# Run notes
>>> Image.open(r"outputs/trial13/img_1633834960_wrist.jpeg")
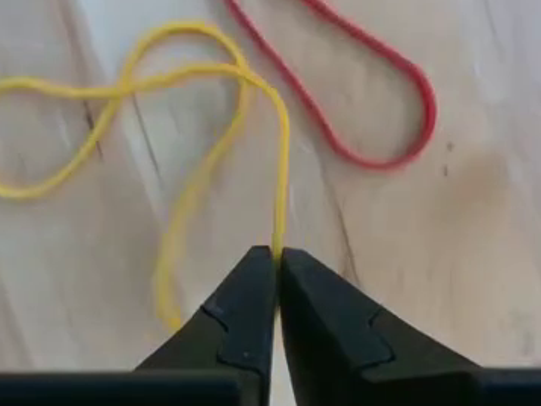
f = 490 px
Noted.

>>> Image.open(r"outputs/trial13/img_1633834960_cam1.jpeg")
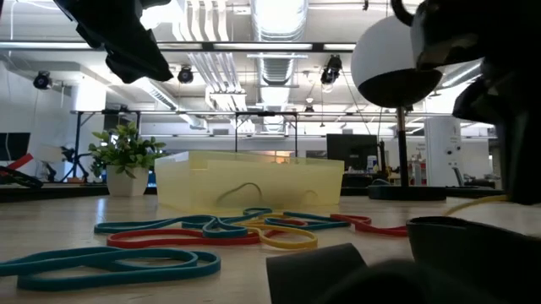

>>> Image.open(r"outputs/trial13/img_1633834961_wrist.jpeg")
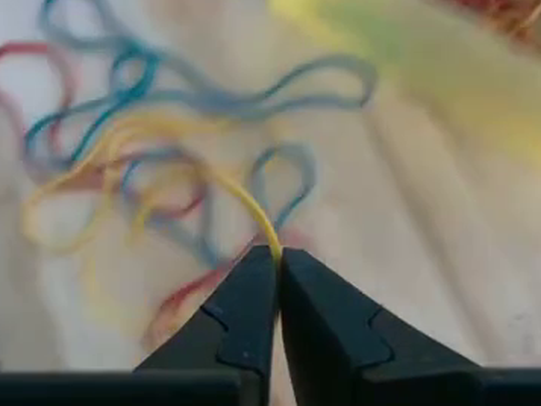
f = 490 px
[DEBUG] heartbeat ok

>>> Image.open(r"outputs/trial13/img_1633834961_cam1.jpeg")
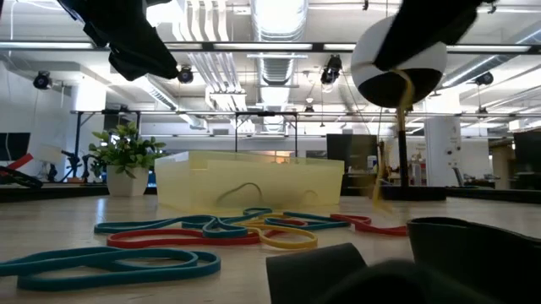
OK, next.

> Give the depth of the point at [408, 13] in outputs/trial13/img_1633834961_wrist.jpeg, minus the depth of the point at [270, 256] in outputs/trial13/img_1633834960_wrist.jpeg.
134 mm.
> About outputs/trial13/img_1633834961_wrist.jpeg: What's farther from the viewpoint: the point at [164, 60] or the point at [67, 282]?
The point at [164, 60].
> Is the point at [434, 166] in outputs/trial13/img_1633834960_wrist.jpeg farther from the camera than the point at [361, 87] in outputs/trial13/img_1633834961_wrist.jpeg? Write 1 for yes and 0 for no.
0
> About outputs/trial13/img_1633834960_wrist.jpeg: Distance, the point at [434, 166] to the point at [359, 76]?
Roughly 30 mm.
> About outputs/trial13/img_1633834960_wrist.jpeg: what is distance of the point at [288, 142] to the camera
Roughly 127 mm.
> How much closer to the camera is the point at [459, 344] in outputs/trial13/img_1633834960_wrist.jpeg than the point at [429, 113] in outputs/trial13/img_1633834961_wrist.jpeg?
149 mm.
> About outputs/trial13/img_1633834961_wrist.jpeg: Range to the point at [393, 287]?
Roughly 245 mm.
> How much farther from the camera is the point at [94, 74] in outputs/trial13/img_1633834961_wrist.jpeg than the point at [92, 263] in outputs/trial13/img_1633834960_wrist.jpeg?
124 mm.
